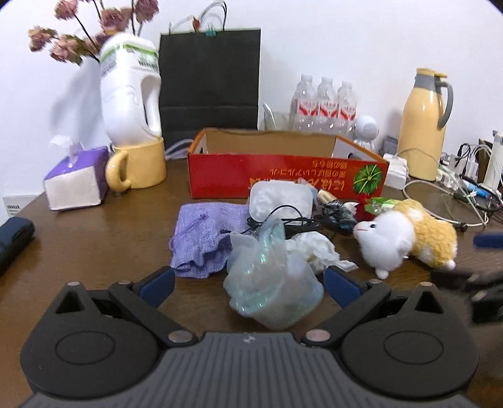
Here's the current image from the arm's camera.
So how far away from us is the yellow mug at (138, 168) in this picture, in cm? 36 centimetres.
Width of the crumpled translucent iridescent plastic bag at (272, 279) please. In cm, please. That'd be about 6 centimetres.
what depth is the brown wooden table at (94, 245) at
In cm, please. I'd estimate 24 centimetres.
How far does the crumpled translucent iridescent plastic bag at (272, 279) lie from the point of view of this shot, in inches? That's 6 inches.
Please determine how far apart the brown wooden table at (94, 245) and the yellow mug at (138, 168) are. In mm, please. Just about 169 millimetres.
